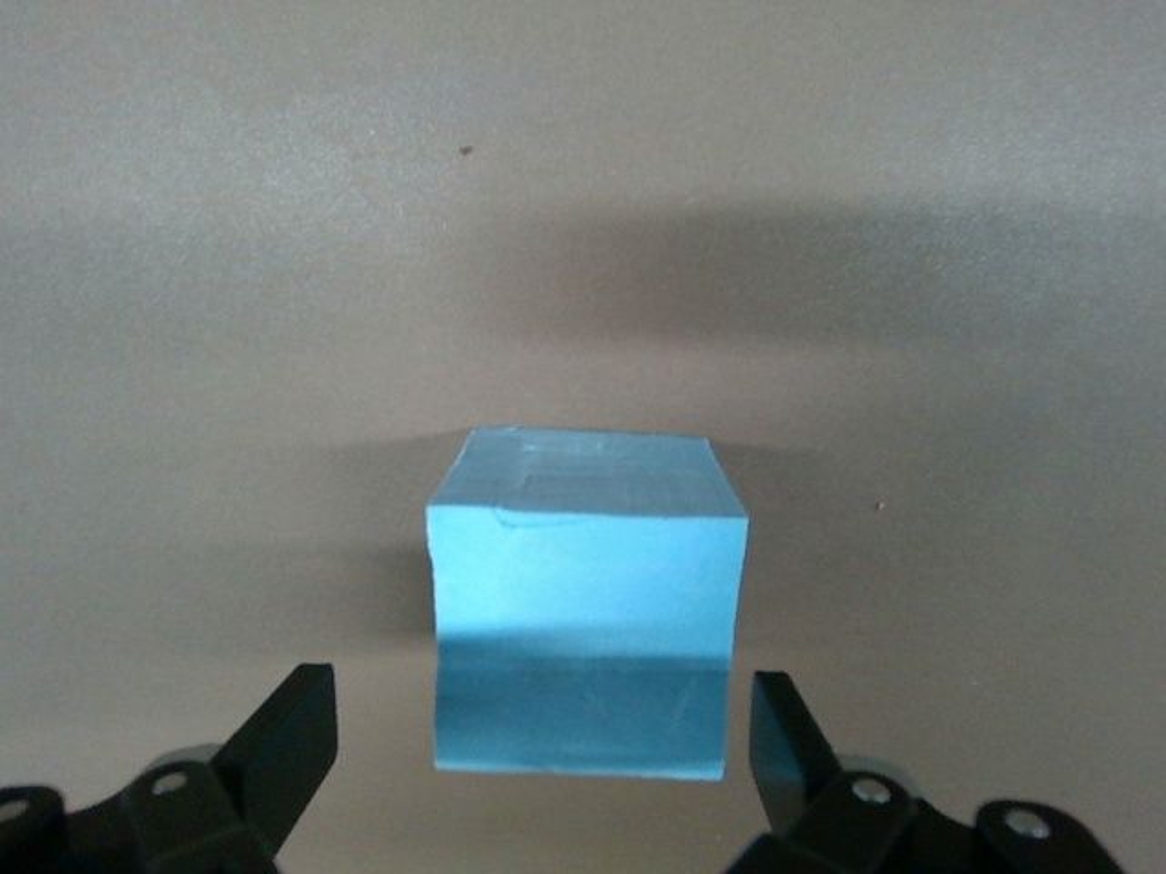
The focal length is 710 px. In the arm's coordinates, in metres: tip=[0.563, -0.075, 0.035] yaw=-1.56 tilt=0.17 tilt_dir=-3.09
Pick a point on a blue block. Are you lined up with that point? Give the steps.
Blue block: at (589, 547)
Going straight down, the gripper lands at: (544, 711)
Offset right in the image ≈ 0.011 m
Offset up in the image ≈ 0.050 m
Image right, in the arm's axes = (cos(yaw), sin(yaw)) = (cos(-1.56), sin(-1.56)) = (0.011, -1.000)
Image up, in the arm's axes = (-sin(yaw), cos(yaw)) = (1.000, 0.011)
Move = offset right × image right + offset up × image up = 0.011 × (0.011, -1.000) + 0.050 × (1.000, 0.011) = (0.050, -0.010) m
Goal = tip + move = (0.563, -0.075) + (0.050, -0.010) = (0.613, -0.085) m
Length of the move = √(0.050² + (-0.010)²) = 0.051 m
Lined up (within 0.02 m)? 0.051 ≥ 0.02, so no
